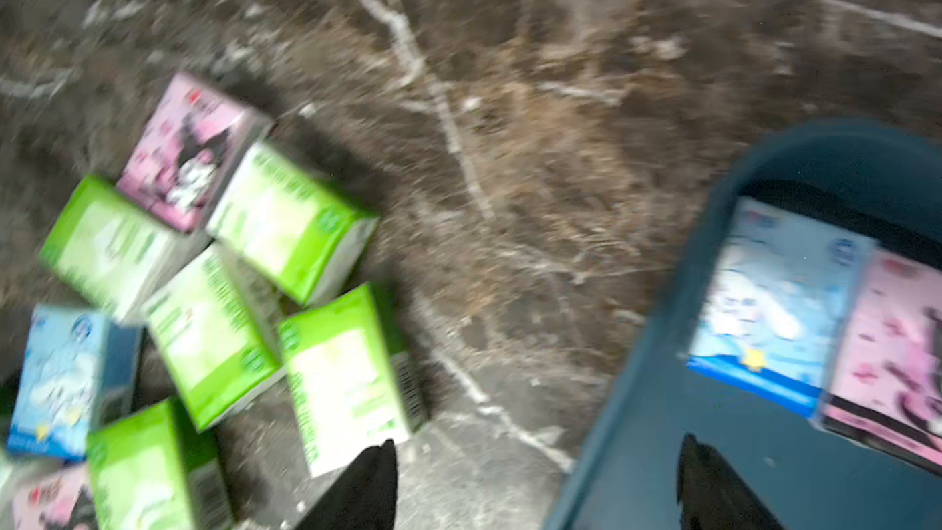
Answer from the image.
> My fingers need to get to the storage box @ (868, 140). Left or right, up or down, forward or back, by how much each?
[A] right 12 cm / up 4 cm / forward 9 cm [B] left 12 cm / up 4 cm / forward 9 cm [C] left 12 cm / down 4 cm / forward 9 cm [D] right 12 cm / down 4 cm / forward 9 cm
A
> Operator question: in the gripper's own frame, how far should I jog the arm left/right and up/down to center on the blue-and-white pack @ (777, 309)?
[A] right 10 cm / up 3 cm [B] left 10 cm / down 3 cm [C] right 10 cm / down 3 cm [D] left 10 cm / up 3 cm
C
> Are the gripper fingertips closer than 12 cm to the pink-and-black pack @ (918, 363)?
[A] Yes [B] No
B
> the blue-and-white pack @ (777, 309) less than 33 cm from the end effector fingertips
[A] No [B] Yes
B
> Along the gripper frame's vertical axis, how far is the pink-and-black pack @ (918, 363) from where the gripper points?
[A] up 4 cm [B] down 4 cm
B
